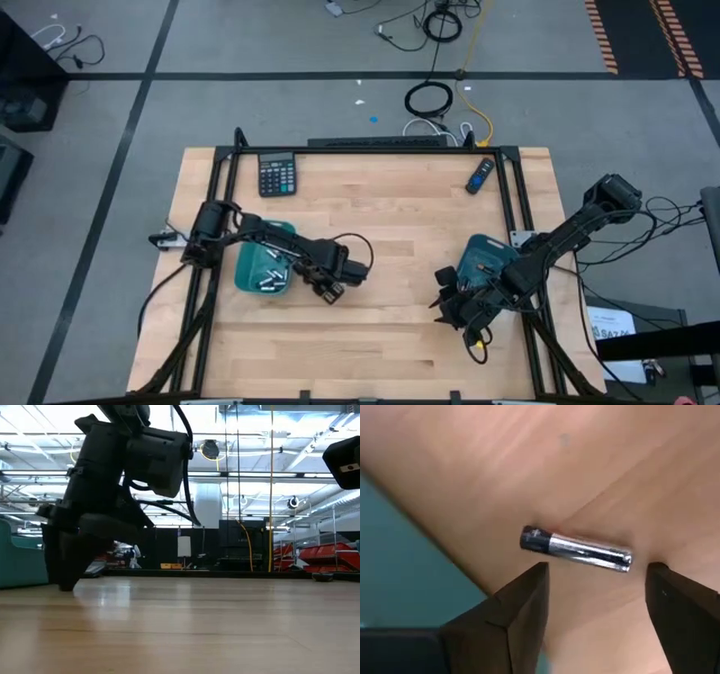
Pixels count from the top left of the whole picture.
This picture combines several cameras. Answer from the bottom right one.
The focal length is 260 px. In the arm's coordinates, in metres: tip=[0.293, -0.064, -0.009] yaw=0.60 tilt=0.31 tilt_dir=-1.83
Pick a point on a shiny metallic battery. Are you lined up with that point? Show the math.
Shiny metallic battery: at (577, 548)
Going straight down, the gripper lands at: (597, 572)
Error right in the picture ≈ -0.008 m
Error up in the picture ≈ 0.015 m
Picture right, in the arm's axes = (cos(yaw), sin(yaw)) = (cos(0.60), sin(0.60)) = (0.825, 0.565)
Picture up, in the arm's axes = (-sin(yaw), cos(yaw)) = (-0.565, 0.825)
Move = error right · picture right + error up · picture up = -0.008 · (0.825, 0.565) + 0.015 · (-0.565, 0.825) = (-0.015, 0.008) m
Target = tip + move = (0.293, -0.064) + (-0.015, 0.008) = (0.278, -0.056) m
Length of the move = √((-0.015)² + 0.008²) = 0.017 m
Lined up (within 0.02 m)? 0.017 < 0.02, so yes
